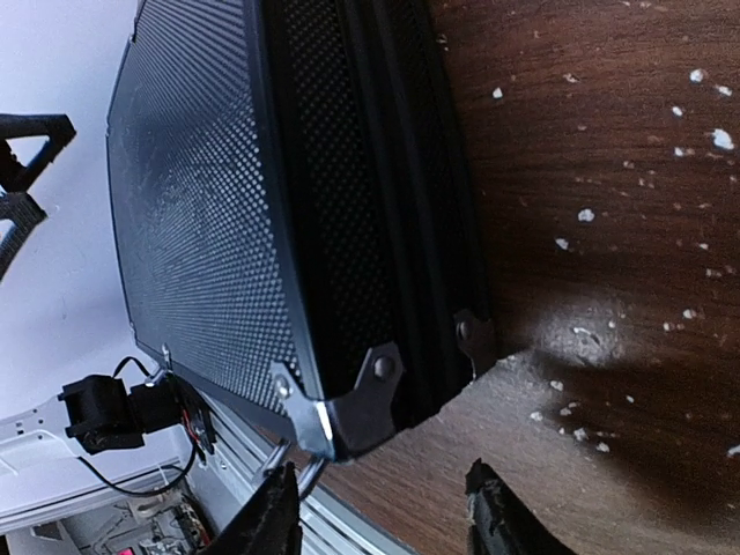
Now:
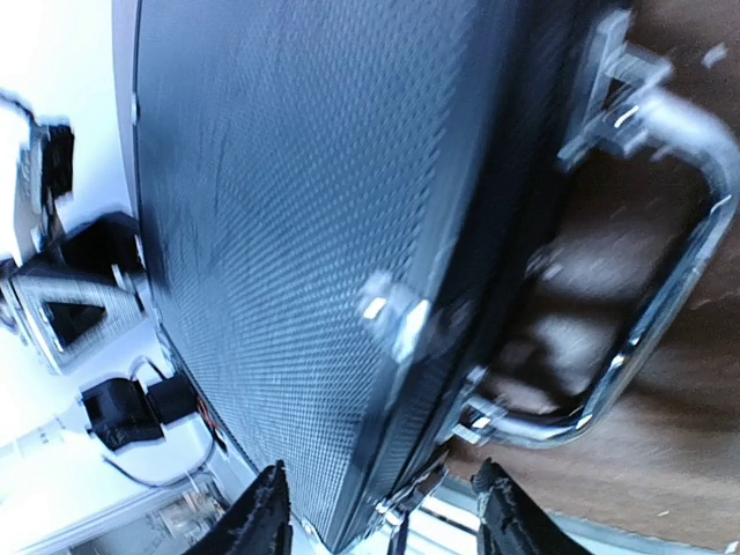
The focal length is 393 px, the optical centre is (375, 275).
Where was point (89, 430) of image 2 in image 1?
[68, 429]
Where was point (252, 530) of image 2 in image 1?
on the gripper
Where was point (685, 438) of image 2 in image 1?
out of view
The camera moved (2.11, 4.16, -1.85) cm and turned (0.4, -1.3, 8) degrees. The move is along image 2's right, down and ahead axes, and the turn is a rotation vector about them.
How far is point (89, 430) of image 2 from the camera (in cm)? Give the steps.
Same point in image 1: (68, 429)
Lens distortion: too large to triangulate
Depth by eye ≈ 34.0 cm
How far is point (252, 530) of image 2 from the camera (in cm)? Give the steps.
Same point in image 1: it moves with the camera, so can't triangulate
Depth by eye ≈ 6.3 cm
